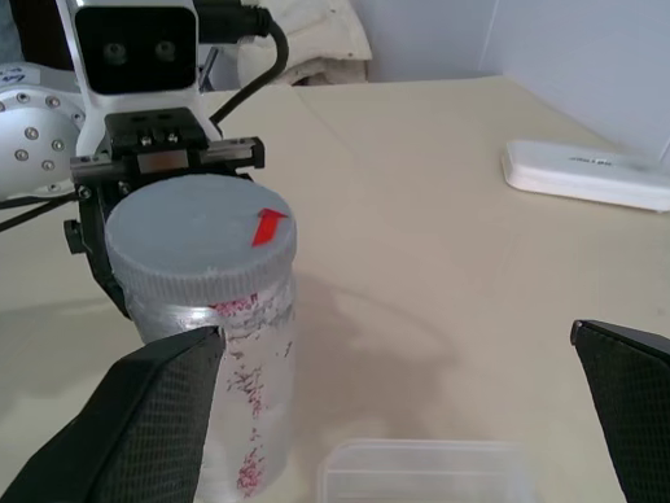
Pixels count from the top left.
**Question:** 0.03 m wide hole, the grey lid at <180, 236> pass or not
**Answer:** No

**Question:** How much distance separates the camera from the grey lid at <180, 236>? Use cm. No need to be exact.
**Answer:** 14 cm

